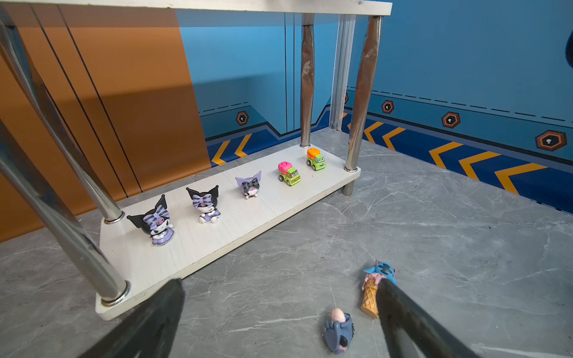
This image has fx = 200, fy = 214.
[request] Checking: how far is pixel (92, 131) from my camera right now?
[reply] I'd say 45.7 centimeters.
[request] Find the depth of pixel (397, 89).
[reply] It's 69.8 centimeters away.
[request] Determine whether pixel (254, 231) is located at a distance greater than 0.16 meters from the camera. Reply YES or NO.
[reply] YES
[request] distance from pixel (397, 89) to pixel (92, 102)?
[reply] The distance is about 86.9 centimeters.
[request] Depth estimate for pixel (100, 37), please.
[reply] Estimated at 40.9 centimeters.
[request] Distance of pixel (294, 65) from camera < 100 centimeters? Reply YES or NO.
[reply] YES
